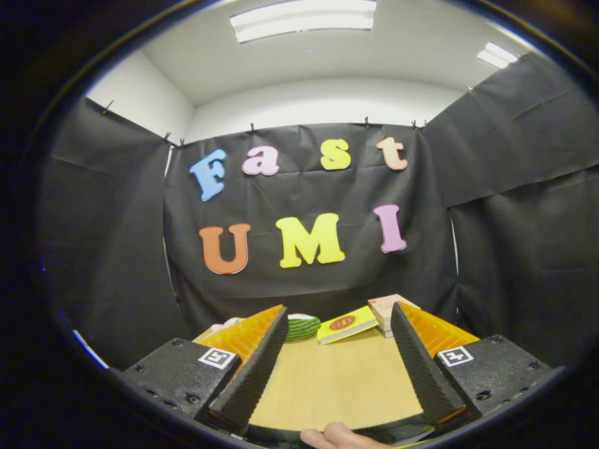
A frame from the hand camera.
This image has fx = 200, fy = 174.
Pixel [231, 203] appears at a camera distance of 114 centimetres.
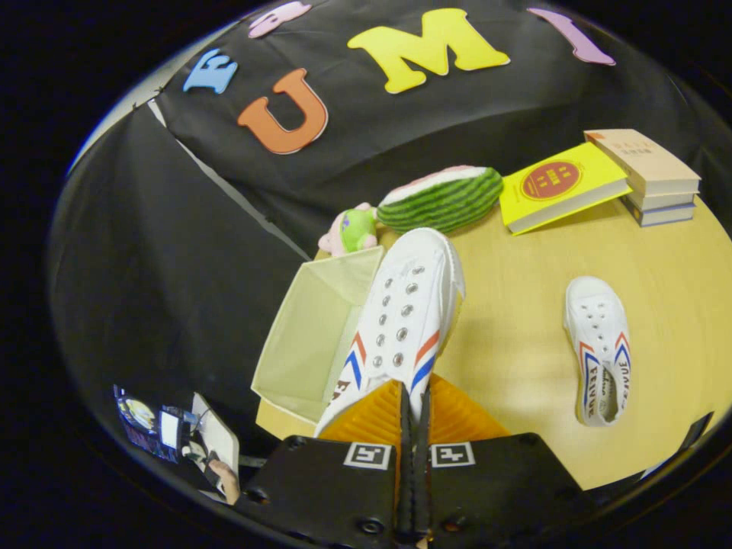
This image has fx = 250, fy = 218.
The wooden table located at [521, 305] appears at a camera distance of 32 centimetres.
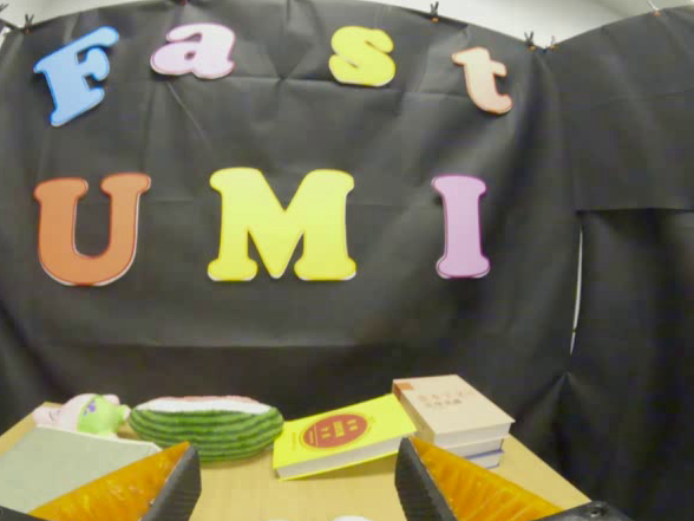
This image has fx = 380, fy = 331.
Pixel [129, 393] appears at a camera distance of 79 centimetres.
